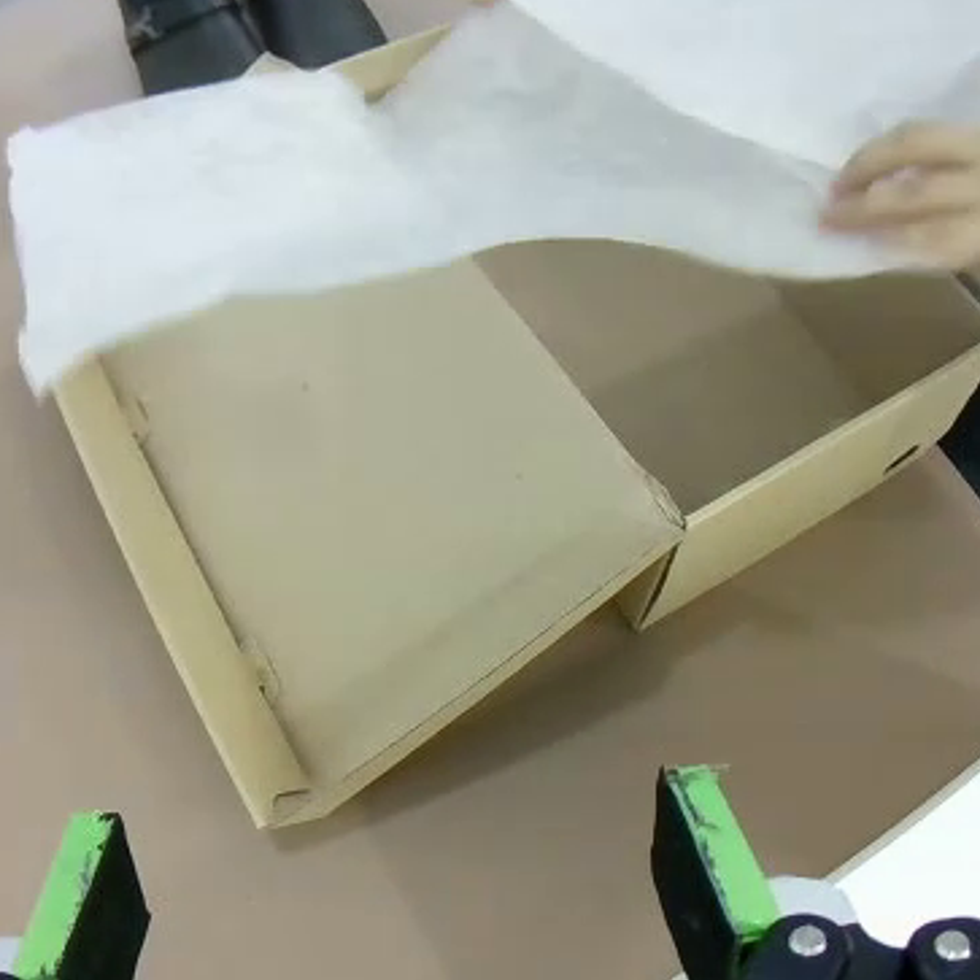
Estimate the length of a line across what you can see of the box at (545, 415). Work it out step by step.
Actual size ≈ 18.6 cm
Edges: (468, 260), (649, 622)
Size in pixels = sqrt((649 - 468)^2 + (622 - 260)^2) = 405 px
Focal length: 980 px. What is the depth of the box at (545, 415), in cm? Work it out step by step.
Depth = focal length * actual size / size in pixels = 980 * 18.6 / 405 = 45.0 cm
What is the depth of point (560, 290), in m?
0.57
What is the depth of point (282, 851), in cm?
43.8
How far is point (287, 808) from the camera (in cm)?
42.7
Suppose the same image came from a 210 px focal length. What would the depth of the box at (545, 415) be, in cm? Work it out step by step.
Depth = focal length * actual size / size in pixels = 210 * 18.6 / 405 = 9.6 cm
